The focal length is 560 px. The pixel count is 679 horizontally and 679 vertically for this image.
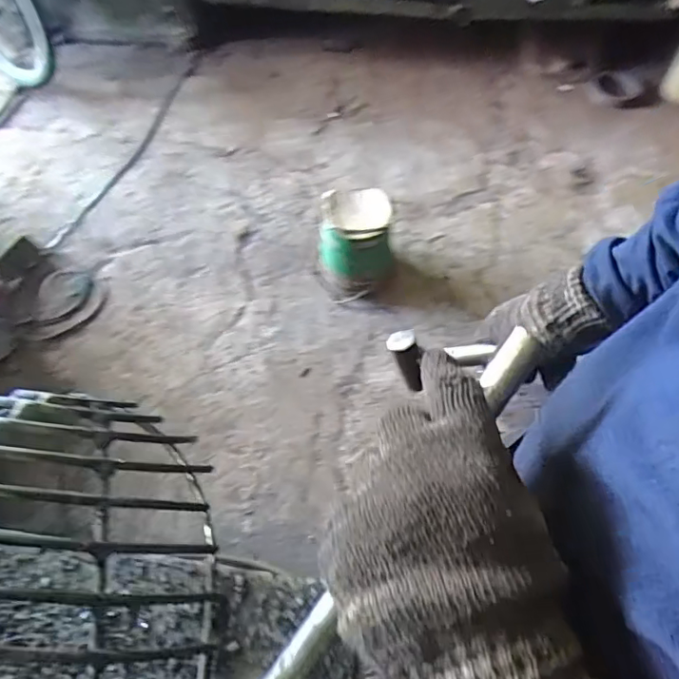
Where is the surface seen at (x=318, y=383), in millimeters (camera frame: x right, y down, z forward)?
(-53, 109, 1396)

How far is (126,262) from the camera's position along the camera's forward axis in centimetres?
158.6

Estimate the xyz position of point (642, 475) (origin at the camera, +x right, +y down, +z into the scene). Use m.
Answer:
(0.123, 0.055, 0.229)

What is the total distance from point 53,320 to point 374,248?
843mm

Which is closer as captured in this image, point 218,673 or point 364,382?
point 218,673

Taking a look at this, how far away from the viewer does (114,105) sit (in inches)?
75.84

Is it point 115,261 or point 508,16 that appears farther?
point 508,16

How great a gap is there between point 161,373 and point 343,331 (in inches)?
18.58

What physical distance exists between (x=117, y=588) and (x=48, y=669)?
0.050m

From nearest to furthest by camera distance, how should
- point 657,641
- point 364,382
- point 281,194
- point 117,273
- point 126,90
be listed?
point 657,641 → point 364,382 → point 117,273 → point 281,194 → point 126,90

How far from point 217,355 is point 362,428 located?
415 millimetres

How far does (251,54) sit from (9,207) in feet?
3.368

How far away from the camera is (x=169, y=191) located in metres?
1.746

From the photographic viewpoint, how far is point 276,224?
1.674 metres

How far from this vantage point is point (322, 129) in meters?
1.860

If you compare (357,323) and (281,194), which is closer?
(357,323)

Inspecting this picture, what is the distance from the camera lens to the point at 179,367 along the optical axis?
1.417 m

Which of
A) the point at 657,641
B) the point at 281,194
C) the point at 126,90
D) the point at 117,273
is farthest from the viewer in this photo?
the point at 126,90

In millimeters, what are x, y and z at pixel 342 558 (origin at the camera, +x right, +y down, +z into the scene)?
(1, 92, 236)

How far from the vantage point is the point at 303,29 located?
2025 mm

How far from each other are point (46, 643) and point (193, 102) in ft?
6.300

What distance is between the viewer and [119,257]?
5.222ft

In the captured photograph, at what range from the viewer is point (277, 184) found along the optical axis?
1.733m
